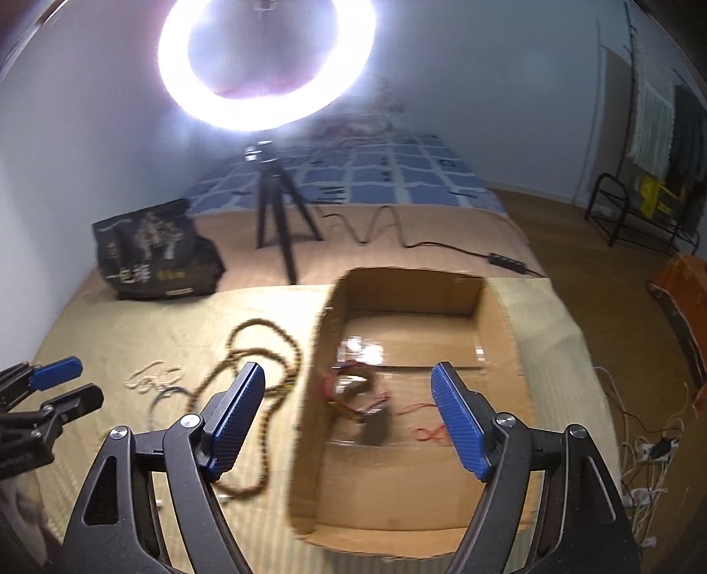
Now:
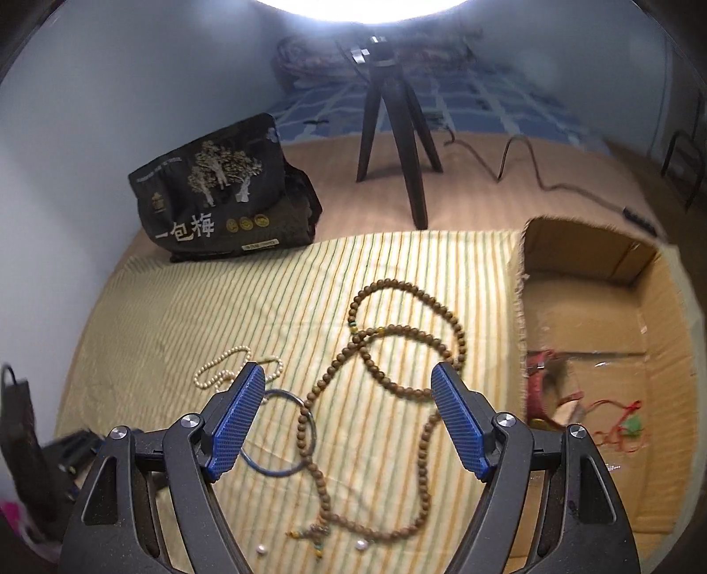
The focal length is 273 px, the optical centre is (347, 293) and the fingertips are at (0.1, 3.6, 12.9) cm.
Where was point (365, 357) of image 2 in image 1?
[234, 368]
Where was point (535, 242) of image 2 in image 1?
[362, 287]
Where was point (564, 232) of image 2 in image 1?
[386, 277]
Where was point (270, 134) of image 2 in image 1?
[187, 213]
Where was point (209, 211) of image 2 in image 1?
[148, 263]
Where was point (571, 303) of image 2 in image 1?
[397, 332]
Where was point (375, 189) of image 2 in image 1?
[266, 254]
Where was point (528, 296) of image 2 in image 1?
[353, 328]
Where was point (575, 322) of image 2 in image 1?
[397, 345]
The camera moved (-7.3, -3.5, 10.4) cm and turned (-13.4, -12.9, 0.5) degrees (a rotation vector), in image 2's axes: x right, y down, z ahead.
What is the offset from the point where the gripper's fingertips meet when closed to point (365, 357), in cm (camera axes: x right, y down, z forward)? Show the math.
In image 1: (234, 368)
Lens distortion: too large to triangulate
Estimated depth ≈ 20.4 cm
Right of the camera = (x - centre x) * depth / focal length = (365 - 347) * 20.4 / 273 = 1.3 cm
Down from the camera = (y - centre y) * depth / focal length = (357 - 293) * 20.4 / 273 = 4.8 cm
From the fingertips = (right, down, depth) - fingertips = (1.3, 4.8, 20.4) - (0.1, 3.6, 12.9) = (1.2, 1.2, 7.5) cm
Between the fingers? no
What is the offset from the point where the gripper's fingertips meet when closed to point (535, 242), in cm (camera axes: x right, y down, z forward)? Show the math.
In image 1: (362, 287)
Lens distortion: too large to triangulate
Estimated depth ≈ 18.1 cm
Right of the camera ≈ 15.3 cm
Down from the camera ≈ -4.2 cm
From the fingertips = (right, down, depth) - fingertips = (15.3, -4.2, 18.1) - (0.1, 3.6, 12.9) = (15.2, -7.8, 5.2) cm
Between the fingers? no
